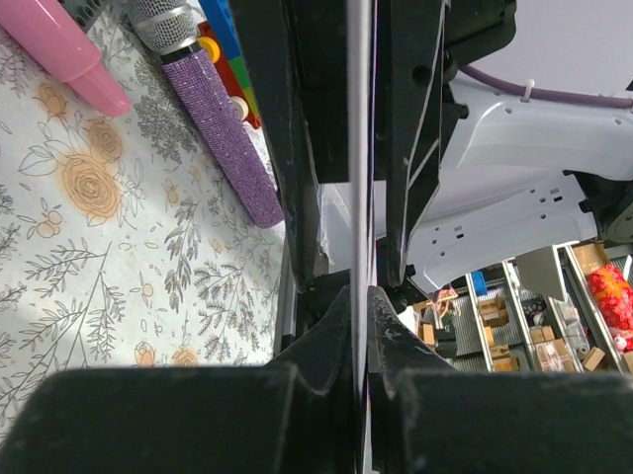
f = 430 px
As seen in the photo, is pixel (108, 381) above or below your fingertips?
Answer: below
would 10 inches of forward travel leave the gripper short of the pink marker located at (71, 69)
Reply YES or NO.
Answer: NO
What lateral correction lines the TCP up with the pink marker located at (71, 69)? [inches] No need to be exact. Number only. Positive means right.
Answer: -7
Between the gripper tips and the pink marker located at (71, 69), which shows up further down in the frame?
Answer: the gripper tips
